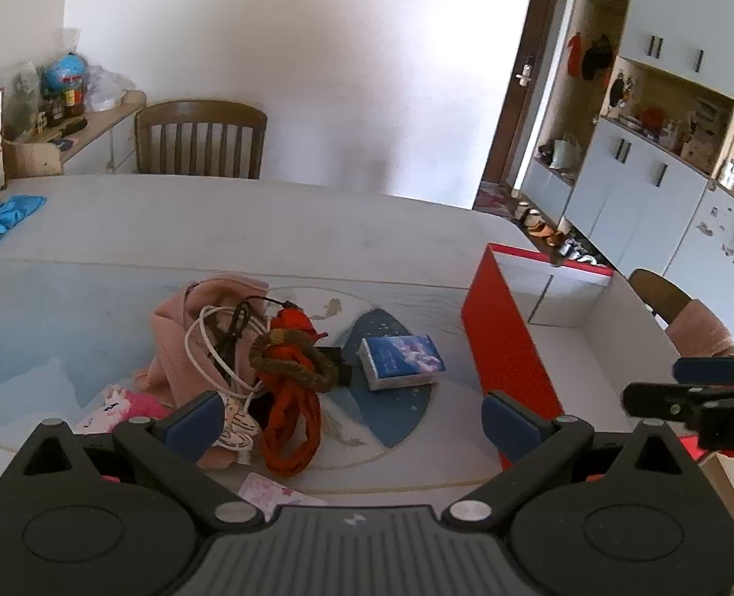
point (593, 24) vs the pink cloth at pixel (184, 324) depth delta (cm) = 184.1
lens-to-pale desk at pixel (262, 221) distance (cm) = 59.4
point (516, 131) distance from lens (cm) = 295.0
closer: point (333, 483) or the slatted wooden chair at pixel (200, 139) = point (333, 483)
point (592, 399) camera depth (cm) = 41.0
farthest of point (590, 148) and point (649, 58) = point (590, 148)
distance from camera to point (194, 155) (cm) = 118.3
